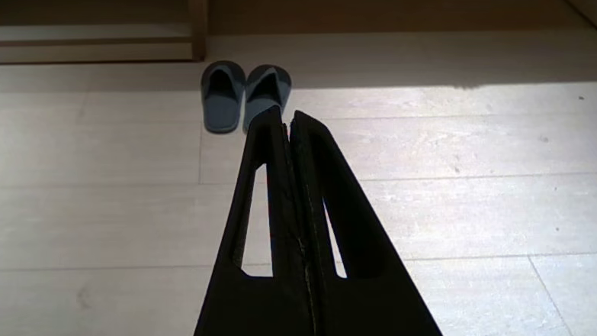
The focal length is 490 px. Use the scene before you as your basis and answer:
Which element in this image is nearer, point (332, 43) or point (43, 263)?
point (43, 263)

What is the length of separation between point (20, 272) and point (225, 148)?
46.6 centimetres

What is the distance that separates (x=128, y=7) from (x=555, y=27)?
1.266 metres

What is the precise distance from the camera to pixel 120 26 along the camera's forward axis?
1.255 meters

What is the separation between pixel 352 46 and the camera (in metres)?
1.392

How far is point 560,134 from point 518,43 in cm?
39.1

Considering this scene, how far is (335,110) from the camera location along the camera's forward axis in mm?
1185

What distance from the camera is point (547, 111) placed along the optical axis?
1242mm

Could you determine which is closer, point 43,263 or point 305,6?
point 43,263

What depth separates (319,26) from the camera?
4.774 ft

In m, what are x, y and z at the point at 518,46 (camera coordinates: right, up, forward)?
(0.621, 0.348, 1.444)

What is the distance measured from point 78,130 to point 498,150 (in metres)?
0.941

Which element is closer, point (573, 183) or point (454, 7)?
point (573, 183)

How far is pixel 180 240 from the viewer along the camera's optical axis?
89.1 cm

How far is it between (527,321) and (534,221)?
225 mm

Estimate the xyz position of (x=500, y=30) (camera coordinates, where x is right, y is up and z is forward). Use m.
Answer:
(0.595, 0.410, 1.500)

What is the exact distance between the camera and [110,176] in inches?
38.71

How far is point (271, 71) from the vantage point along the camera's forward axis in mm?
1161

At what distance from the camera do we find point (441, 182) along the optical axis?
3.452ft

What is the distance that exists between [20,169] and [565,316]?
3.437ft

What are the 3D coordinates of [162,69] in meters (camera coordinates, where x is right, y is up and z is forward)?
(-0.361, 0.258, 1.256)
